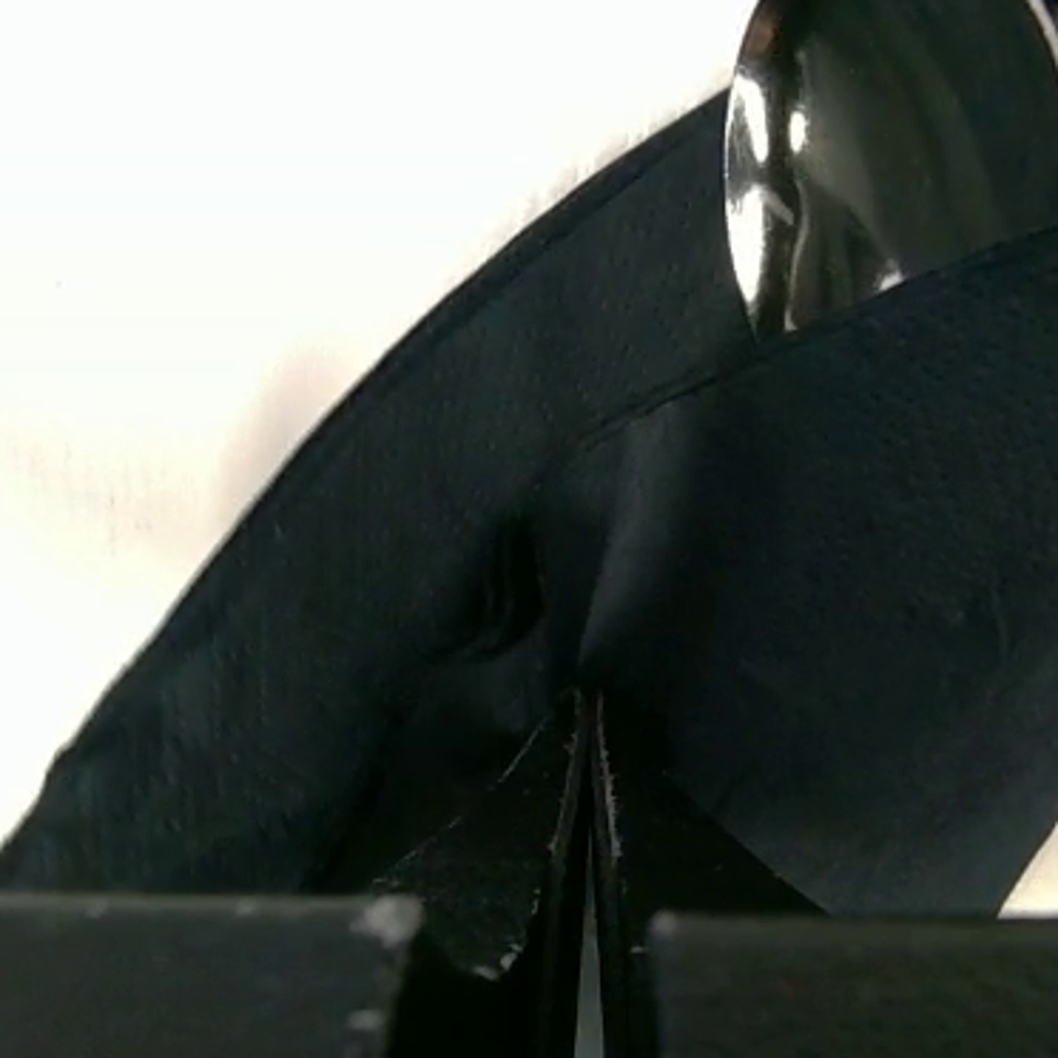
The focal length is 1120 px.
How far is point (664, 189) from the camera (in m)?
0.119
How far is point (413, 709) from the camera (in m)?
0.163
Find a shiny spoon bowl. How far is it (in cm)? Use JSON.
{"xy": [900, 103], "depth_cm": 10.5}
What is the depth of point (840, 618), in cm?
12.9
